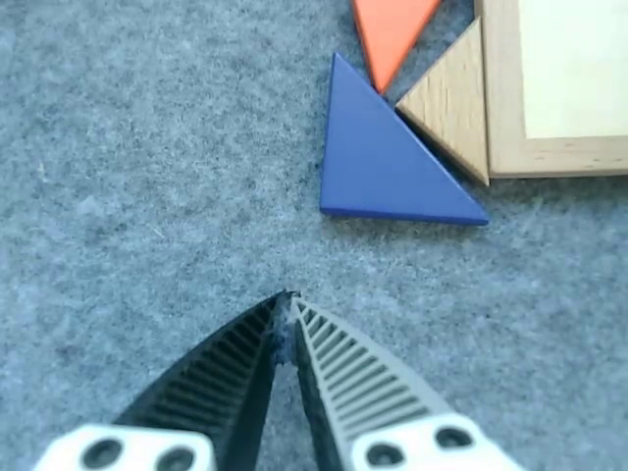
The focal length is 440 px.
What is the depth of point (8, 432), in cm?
13.8
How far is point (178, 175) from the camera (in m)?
0.135
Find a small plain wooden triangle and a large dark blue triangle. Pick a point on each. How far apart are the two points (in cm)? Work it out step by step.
Small plain wooden triangle: at (453, 103), depth ≈ 12.0 cm
Large dark blue triangle: at (378, 158), depth ≈ 11.9 cm
Difference across the image ≈ 2.5 cm
Depth difference = 12.0 − 11.9 = 0.1 cm
Straight-line distance = √(difference across the image² + depth difference²) = √(2.5² + 0.1²) = 2.5 cm
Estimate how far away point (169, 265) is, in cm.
13.4
